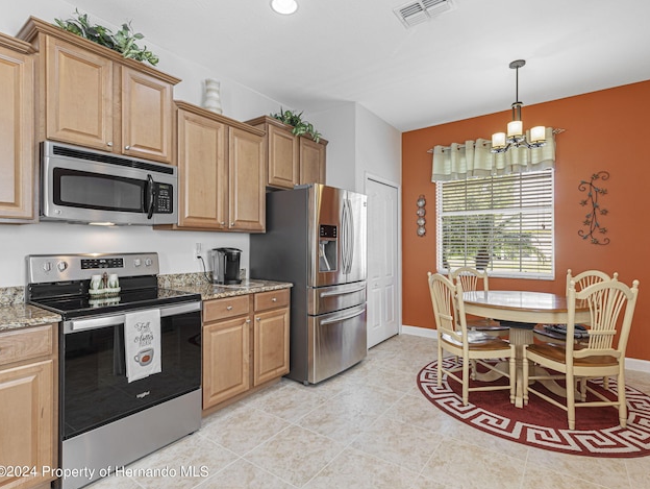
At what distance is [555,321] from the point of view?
8.35 ft

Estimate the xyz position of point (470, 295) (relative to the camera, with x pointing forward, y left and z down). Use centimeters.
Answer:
(323, -132, 46)

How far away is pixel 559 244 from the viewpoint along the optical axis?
3.86 meters

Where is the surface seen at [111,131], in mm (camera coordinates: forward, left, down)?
(2237, 1337, -707)

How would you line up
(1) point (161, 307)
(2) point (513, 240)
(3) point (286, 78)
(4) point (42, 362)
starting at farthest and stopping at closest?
(2) point (513, 240), (3) point (286, 78), (1) point (161, 307), (4) point (42, 362)

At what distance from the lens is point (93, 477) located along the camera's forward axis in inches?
73.9

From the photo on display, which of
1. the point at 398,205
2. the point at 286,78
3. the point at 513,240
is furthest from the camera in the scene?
the point at 398,205

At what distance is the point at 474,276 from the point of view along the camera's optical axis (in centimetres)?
408

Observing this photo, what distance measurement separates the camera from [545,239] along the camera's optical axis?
397 cm

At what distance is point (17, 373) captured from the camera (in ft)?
5.39

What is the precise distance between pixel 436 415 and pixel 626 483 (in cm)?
108

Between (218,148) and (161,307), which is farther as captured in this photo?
(218,148)

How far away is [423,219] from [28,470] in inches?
172

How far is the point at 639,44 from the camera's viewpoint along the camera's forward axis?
280 centimetres

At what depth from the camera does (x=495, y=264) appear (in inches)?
168

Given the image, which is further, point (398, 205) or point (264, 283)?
point (398, 205)

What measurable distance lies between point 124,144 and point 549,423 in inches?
135

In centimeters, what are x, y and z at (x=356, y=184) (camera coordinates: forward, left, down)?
(395, -36, -67)

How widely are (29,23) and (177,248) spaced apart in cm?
167

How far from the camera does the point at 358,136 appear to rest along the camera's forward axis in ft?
13.2

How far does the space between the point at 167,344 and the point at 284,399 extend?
1.15 m

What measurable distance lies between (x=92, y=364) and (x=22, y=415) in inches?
12.8

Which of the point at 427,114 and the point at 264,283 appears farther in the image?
the point at 427,114
